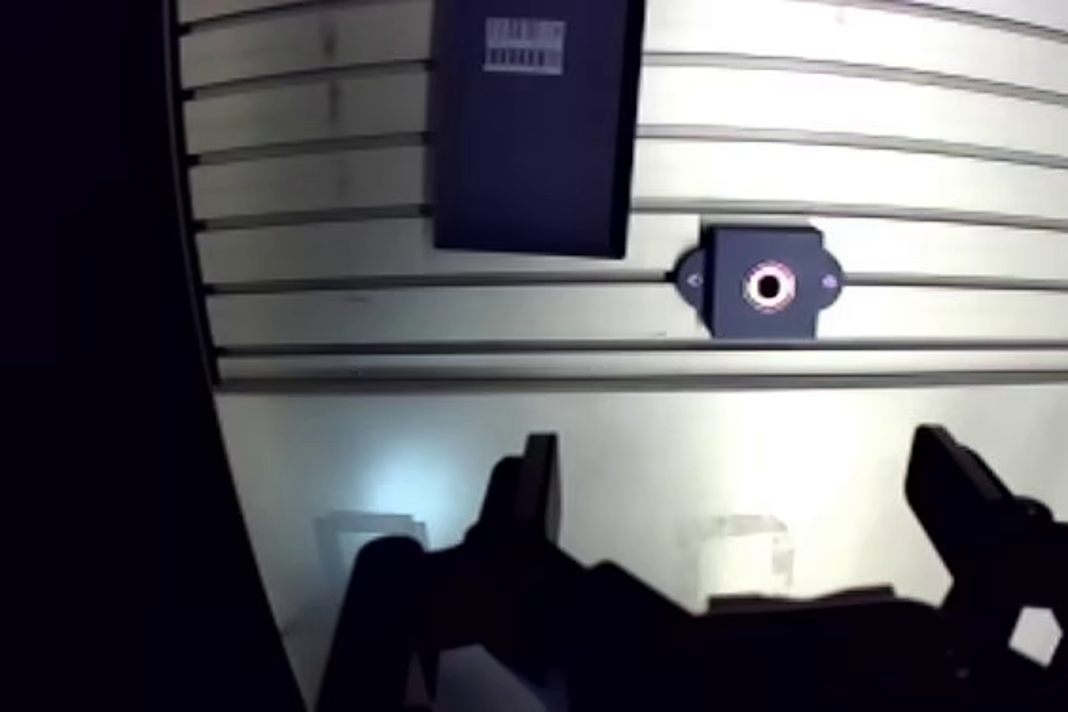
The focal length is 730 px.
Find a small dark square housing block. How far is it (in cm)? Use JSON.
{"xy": [735, 317], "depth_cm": 48.5}
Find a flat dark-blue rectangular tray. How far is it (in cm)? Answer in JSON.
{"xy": [529, 150], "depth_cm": 45.9}
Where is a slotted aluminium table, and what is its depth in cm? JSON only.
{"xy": [945, 188], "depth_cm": 47.8}
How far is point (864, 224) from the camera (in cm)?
48.8
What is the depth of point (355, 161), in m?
0.46
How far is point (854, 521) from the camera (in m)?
0.57
